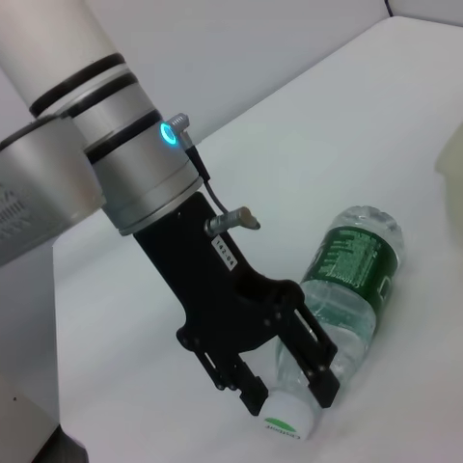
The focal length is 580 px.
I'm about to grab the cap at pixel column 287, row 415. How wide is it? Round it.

3 centimeters

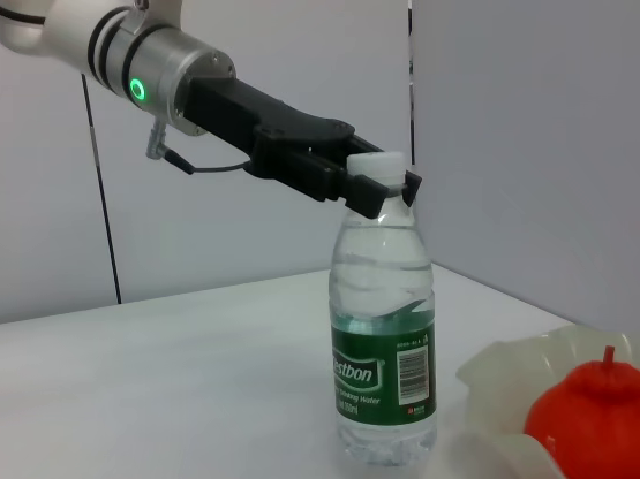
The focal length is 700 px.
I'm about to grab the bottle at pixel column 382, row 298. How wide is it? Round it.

6 centimeters

